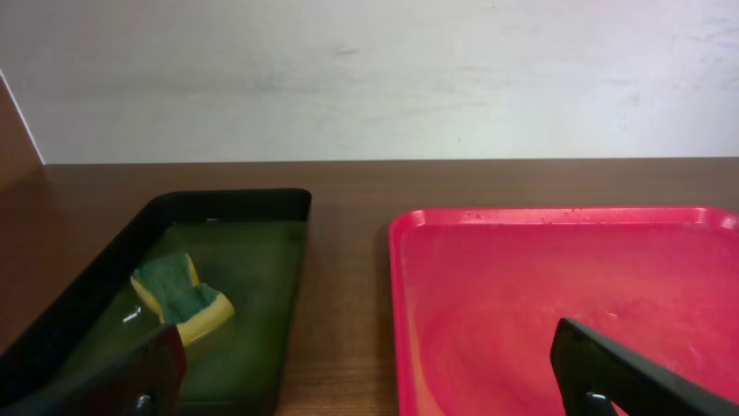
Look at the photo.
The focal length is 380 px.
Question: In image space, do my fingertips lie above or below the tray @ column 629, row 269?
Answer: below

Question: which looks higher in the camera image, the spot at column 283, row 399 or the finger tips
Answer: the finger tips

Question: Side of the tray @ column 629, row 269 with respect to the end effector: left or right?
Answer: right

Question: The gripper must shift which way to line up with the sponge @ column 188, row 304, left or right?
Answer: left

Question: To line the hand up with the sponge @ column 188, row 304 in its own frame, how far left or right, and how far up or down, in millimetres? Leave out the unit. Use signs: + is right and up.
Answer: [-147, -131]

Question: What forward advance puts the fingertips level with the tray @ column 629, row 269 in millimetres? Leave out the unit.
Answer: 240

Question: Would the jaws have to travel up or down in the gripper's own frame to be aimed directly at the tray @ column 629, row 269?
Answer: down

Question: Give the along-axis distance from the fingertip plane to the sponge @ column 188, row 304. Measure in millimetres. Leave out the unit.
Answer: 167

